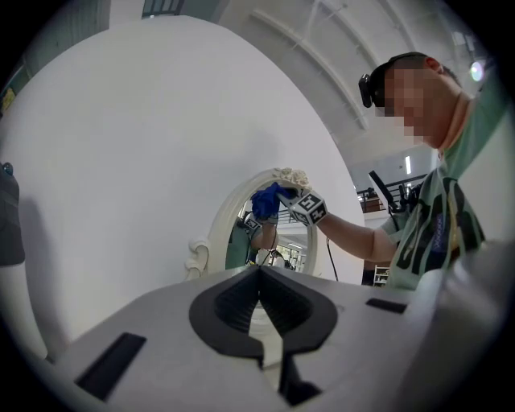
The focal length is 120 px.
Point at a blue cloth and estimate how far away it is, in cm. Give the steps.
Position in the image: (265, 202)
Endpoints: (252, 210), (287, 191)
Span in pixels = sqrt((287 - 252)^2 + (210 - 191)^2) = 40 px
Real span ≈ 14.8 cm
Depth = focal length * real span / span in pixels = 120 * 14.8 / 40 = 44.4 cm
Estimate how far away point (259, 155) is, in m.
0.49
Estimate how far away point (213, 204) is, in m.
0.35
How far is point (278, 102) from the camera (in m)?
0.73
